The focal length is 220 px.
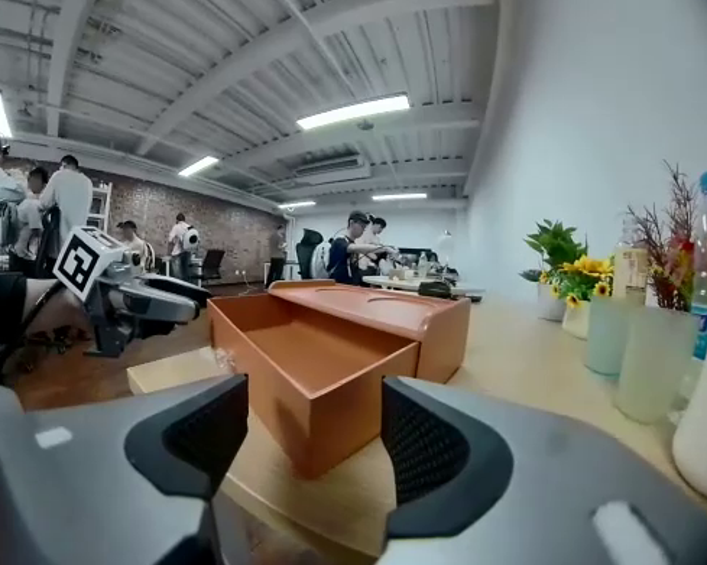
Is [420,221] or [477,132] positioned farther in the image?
[420,221]

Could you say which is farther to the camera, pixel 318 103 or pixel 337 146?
pixel 337 146

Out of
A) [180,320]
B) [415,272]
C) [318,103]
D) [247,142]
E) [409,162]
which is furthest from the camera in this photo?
[409,162]

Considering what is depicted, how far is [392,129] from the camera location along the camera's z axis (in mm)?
2632

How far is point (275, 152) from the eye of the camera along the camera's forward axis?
131.31 inches

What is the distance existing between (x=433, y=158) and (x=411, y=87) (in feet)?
6.912

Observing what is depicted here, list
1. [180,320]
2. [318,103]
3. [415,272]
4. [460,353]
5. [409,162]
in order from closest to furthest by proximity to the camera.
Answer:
[180,320], [460,353], [415,272], [318,103], [409,162]

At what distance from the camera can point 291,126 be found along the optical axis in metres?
2.918

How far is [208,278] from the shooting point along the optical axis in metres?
3.730

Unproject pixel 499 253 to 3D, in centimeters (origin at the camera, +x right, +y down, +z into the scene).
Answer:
(180.9, -33.4, 250.4)

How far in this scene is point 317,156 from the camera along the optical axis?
3.924 m

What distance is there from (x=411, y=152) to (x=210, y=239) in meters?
5.062

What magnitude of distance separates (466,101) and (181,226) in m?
5.138

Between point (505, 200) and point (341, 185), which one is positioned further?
point (341, 185)

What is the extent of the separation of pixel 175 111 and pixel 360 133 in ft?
8.737

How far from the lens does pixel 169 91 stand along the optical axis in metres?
1.601

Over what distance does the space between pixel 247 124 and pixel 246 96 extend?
0.720 m

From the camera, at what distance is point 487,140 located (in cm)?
245.5

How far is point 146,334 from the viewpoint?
193 mm

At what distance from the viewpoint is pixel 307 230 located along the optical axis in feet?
7.870

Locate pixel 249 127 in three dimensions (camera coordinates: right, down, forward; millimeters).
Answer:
(-1623, -2560, 2813)

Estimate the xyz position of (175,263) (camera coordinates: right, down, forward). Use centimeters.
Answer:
(-349.3, -34.8, 342.4)

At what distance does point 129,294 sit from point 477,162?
4.225 metres
